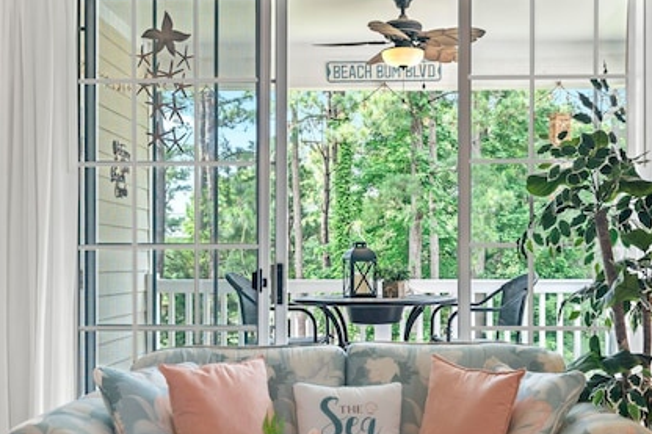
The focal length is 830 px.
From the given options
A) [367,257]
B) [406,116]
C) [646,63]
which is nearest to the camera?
[646,63]

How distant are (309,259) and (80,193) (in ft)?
14.8

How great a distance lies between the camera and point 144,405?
8.55 ft

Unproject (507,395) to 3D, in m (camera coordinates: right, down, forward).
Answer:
(0.56, 0.55, 2.52)

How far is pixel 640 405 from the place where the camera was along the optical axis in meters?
2.64

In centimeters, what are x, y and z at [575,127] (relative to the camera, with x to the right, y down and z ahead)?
(122, -44, 402)

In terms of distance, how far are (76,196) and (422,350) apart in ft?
6.27

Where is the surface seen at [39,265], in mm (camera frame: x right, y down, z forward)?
(-1312, 226, 3918)

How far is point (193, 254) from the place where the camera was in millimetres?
4057

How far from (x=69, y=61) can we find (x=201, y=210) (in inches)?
36.0

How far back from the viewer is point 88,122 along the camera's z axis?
13.6ft

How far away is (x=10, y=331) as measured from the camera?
3949 millimetres

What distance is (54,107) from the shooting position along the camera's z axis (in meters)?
3.99

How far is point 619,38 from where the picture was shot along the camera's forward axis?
13.0 feet

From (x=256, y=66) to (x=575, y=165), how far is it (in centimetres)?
178

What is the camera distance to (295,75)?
6.70 metres

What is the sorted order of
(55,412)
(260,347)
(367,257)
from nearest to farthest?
(55,412), (260,347), (367,257)

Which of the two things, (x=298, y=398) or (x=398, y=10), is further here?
(x=398, y=10)

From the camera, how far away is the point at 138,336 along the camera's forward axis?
4.08 m

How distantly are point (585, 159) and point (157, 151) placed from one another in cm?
213

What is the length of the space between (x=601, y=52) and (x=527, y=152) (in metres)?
0.59

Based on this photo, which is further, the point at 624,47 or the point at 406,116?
the point at 406,116

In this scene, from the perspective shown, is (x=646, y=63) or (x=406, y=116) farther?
(x=406, y=116)
